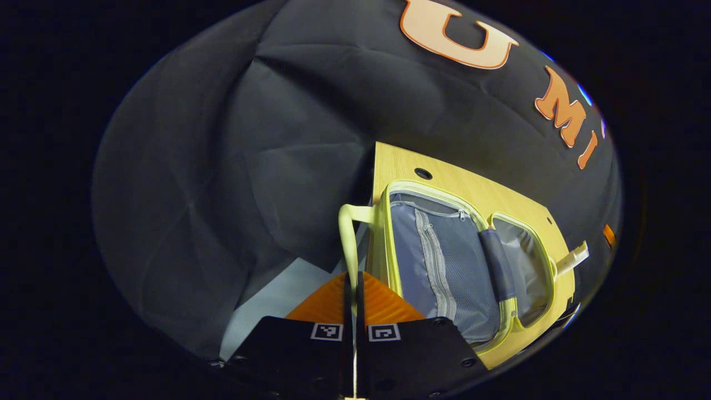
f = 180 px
(1) Which is nearer to us in this shot, pixel 256,190 or pixel 409,89? Answer in a sentence.
Solution: Measured from the camera, the closer of pixel 256,190 and pixel 409,89 is pixel 409,89.
(2) Is pixel 242,172 nearer than 20 cm to the camera or not?
Solution: No.
(3) How far off is pixel 480,140 from pixel 253,95? Answer in a sentence.
Solution: The direct distance between pixel 253,95 and pixel 480,140 works out to 69.0 cm.
(4) What distance separates pixel 256,190 from pixel 242,172? Answer in a sentence.
Solution: The actual distance between pixel 256,190 and pixel 242,172 is close to 8.0 cm.
(5) At what distance from the camera does pixel 360,86 appear? Answer in a sentence.
Solution: Pixel 360,86 has a depth from the camera of 36.9 cm.
(6) is pixel 480,140 closer than 100 cm to the camera
Solution: Yes.
